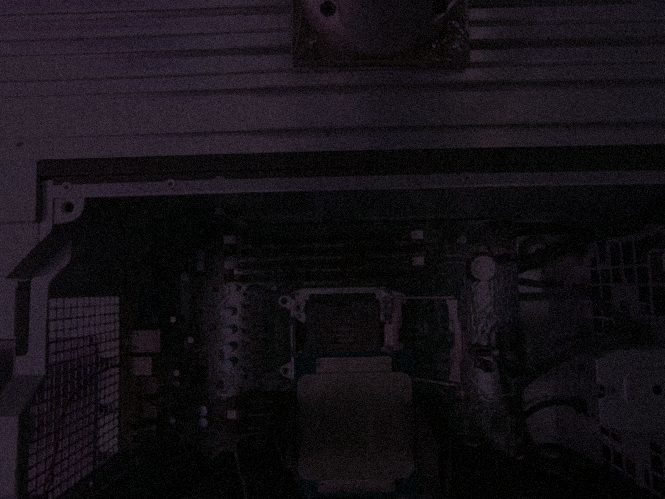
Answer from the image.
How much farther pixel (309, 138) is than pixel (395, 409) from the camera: 22.4cm.
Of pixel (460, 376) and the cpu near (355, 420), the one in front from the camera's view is the cpu near (355, 420).
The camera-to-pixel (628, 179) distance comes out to 18.9cm.
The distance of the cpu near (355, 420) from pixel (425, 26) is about 32.5cm.
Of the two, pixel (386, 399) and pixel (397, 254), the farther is pixel (397, 254).
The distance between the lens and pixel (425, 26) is 34.4cm.
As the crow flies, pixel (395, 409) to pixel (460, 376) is 19.9cm.
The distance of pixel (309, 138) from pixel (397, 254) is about 13.4cm.
